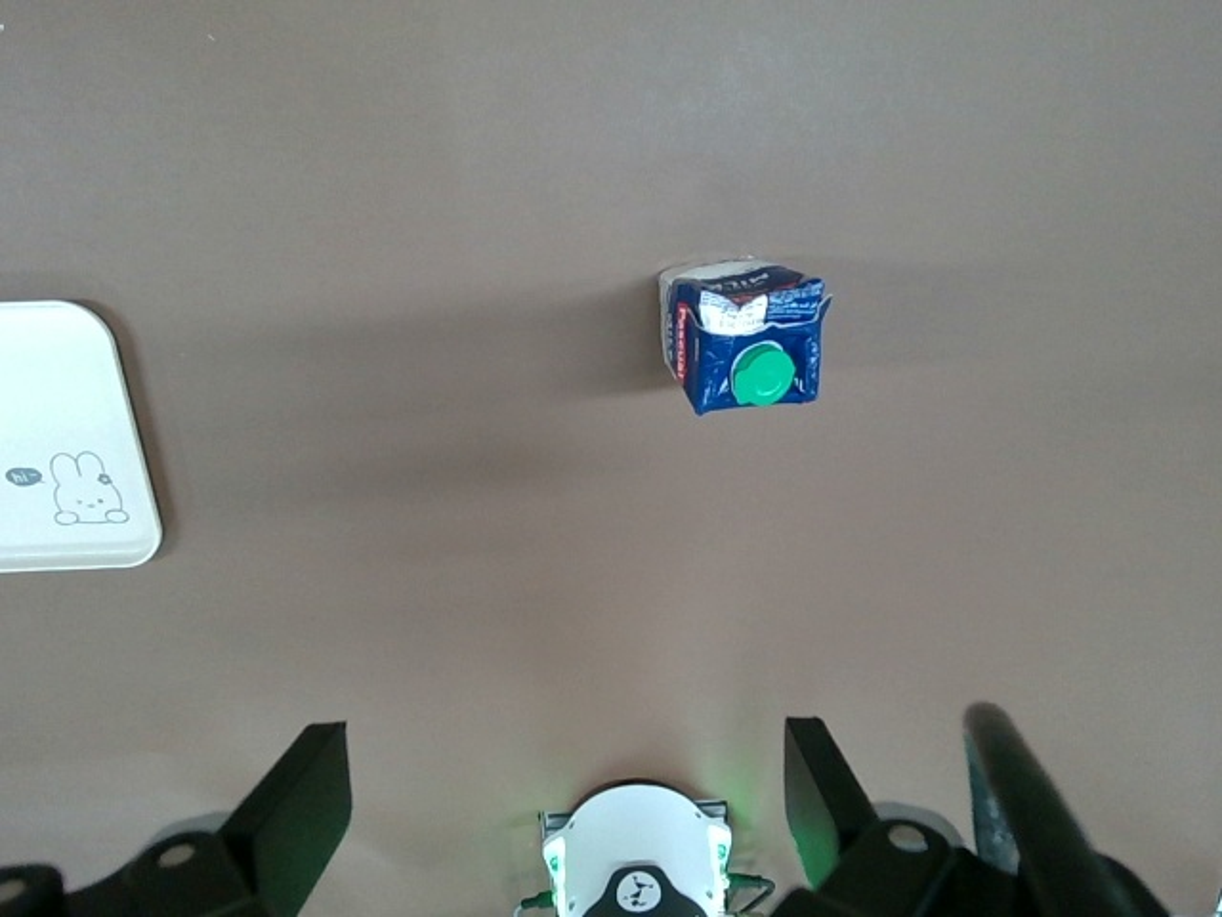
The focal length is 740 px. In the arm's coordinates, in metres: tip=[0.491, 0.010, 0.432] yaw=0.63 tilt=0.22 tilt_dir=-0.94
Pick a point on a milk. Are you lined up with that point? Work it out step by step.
Milk: at (749, 344)
Going straight down, the gripper lands at: (595, 351)
Offset right in the image ≈ 0.082 m
Offset up in the image ≈ 0.040 m
Image right, in the arm's axes = (cos(yaw), sin(yaw)) = (cos(0.63), sin(0.63)) = (0.808, 0.589)
Image up, in the arm's axes = (-sin(yaw), cos(yaw)) = (-0.589, 0.808)
Move = offset right × image right + offset up × image up = 0.082 × (0.808, 0.589) + 0.040 × (-0.589, 0.808) = (0.043, 0.081) m
New position = tip + move = (0.491, 0.010) + (0.043, 0.081) = (0.534, 0.091) m
Length of the move = √(0.043² + 0.081²) = 0.092 m
Lined up (within 0.02 m)? 0.092 ≥ 0.02, so no
